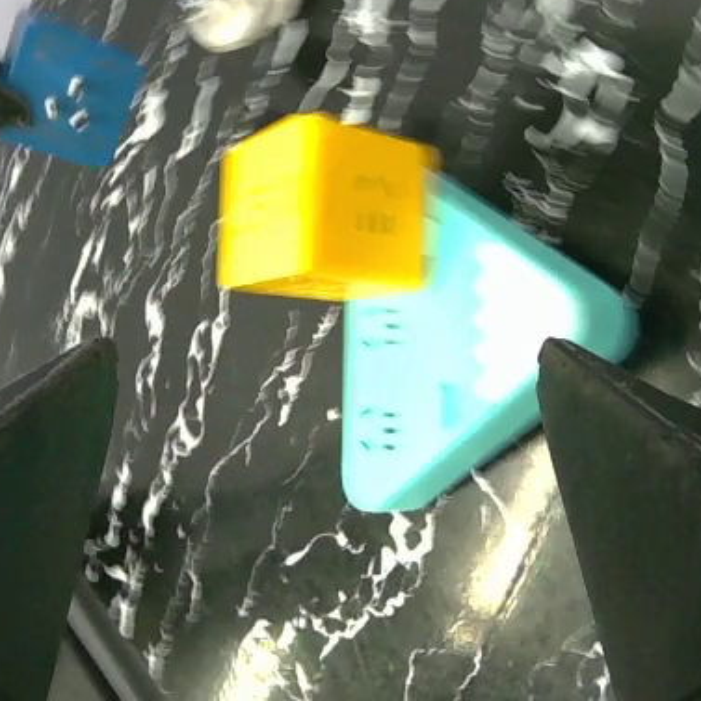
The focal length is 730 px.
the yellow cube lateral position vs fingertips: 0.3cm left
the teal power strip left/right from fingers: 4.2cm right
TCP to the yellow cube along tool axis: 10.2cm
